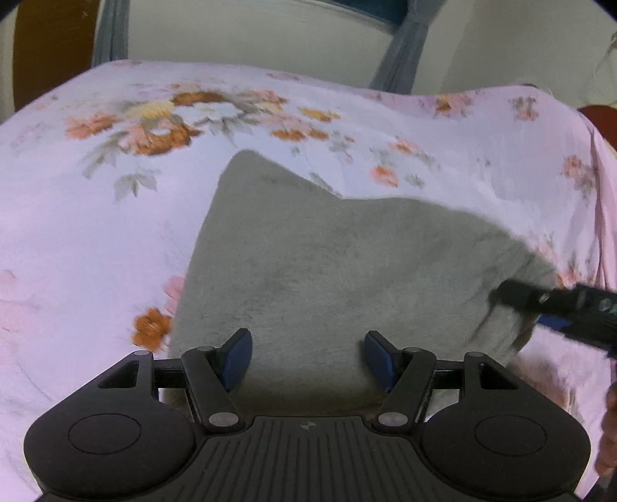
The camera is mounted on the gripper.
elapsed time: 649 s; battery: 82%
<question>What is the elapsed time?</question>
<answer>649 s</answer>
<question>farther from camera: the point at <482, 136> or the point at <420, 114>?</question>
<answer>That's the point at <420, 114>.</answer>
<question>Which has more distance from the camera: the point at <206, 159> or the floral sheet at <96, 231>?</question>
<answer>The more distant is the point at <206, 159>.</answer>
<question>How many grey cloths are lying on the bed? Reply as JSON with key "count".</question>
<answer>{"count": 1}</answer>
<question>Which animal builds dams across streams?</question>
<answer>Beavers build dams across streams using branches and mud.</answer>
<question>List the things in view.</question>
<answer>Bed, patterned sheet, grey cloth, curtains, black grippers, part of a hand</answer>
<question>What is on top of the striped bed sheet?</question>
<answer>The sheet isn't striped but has a flower pattern, and a grey cloth is on it.</answer>
